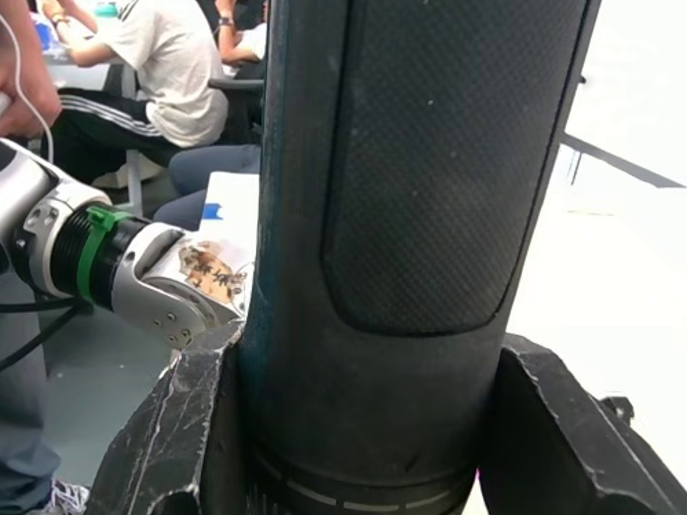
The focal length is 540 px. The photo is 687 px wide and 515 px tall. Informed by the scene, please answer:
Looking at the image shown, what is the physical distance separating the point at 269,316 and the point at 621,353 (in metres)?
0.399

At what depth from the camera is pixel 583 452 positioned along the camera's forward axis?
6.1 centimetres

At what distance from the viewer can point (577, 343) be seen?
1.332 ft

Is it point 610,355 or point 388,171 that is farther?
point 610,355

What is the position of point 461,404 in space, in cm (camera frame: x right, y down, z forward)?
(1.6, 1.9, 7.2)

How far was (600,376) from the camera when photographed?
37.0 centimetres

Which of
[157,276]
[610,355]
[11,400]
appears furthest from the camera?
[11,400]

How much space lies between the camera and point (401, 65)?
0.177 ft

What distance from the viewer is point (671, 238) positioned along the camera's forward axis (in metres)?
0.643

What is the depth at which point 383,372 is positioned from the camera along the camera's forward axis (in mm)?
65

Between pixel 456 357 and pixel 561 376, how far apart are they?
0.018 metres

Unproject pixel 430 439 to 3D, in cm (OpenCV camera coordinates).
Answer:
(1.1, 2.4, 7.1)

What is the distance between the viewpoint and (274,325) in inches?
2.68

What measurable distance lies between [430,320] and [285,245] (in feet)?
0.062

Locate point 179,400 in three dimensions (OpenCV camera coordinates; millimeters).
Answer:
(-21, 18, 67)

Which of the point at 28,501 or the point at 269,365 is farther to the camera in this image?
the point at 28,501

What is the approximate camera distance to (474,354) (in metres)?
0.069

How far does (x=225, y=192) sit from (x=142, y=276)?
0.364m

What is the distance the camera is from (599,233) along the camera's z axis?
25.22 inches

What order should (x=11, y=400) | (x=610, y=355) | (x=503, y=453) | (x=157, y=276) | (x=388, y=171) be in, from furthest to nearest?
(x=11, y=400) > (x=610, y=355) > (x=157, y=276) > (x=503, y=453) > (x=388, y=171)
